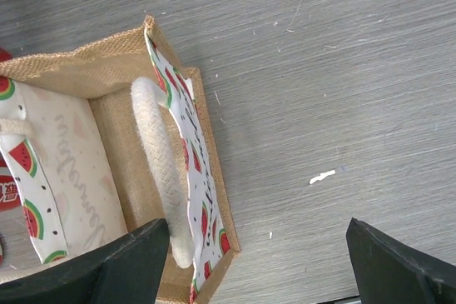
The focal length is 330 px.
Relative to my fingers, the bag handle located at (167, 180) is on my left.
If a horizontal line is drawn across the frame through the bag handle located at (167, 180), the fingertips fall below it.
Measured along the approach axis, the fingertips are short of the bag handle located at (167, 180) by 1.3 cm.
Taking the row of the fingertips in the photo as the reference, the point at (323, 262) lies below it.
